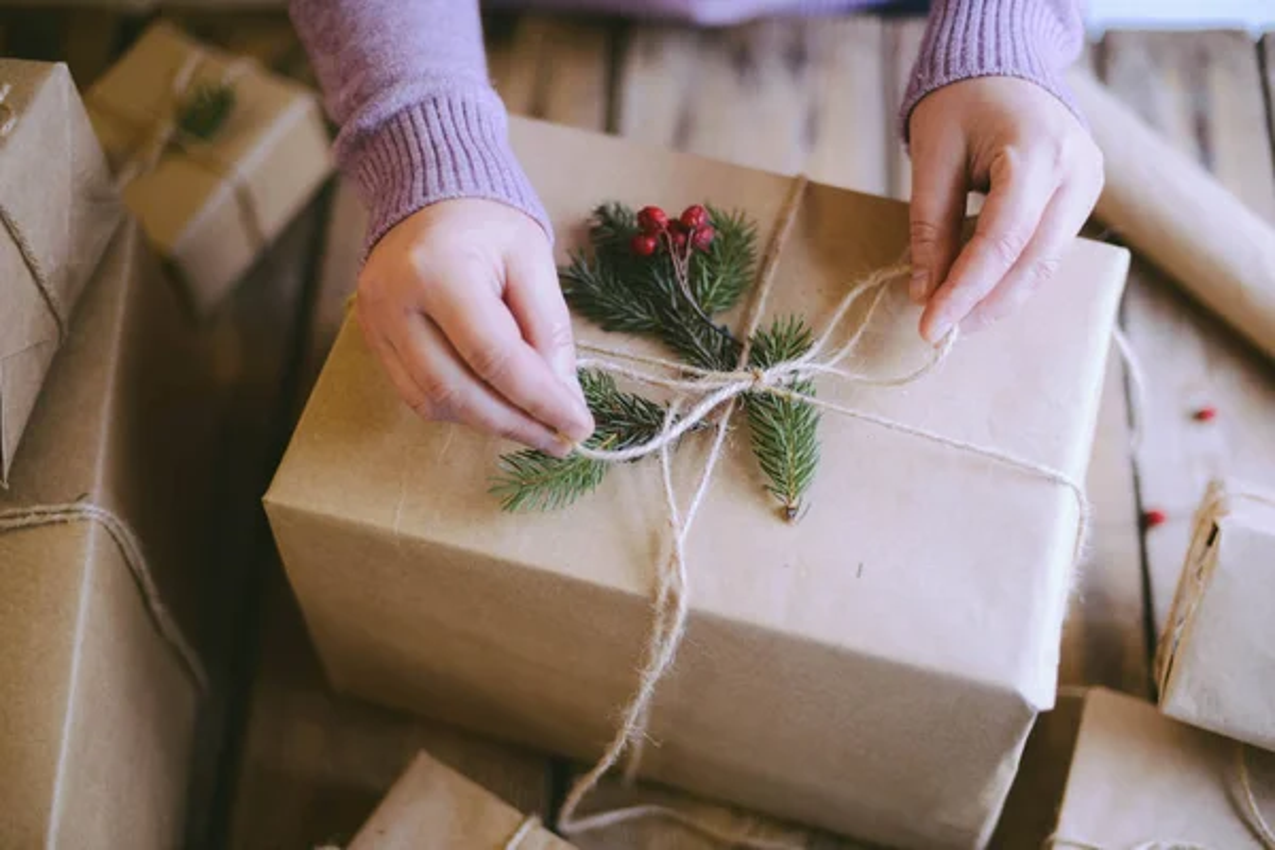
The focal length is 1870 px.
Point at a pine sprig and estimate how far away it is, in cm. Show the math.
Pixel: (785, 417)
Edges: (780, 319), (789, 519)
Apparent size = √((789 − 780)² + (519 − 319)²) = 200 px
Physical size ≈ 8.7 cm
Distance = focal length × physical size ÷ apparent size = 1870 × 8.7 ÷ 200 = 81.3 cm
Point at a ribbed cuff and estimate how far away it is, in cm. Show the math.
Pixel: (440, 160)
Edges: (349, 173), (513, 151)
Apparent size = √((513 − 349)² + (173 − 151)²) = 165 px
Physical size ≈ 7.5 cm
Distance = focal length × physical size ÷ apparent size = 1870 × 7.5 ÷ 165 = 85.0 cm
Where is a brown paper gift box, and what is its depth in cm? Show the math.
Pixel: (215, 171)
Edges: (145, 32), (258, 253)
Apparent size = √((258 − 145)² + (253 − 32)²) = 248 px
Physical size ≈ 14.5 cm
Distance = focal length × physical size ÷ apparent size = 1870 × 14.5 ÷ 248 = 109.3 cm
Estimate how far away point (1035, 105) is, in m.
0.833
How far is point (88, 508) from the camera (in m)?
0.856
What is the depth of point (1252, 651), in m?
0.844
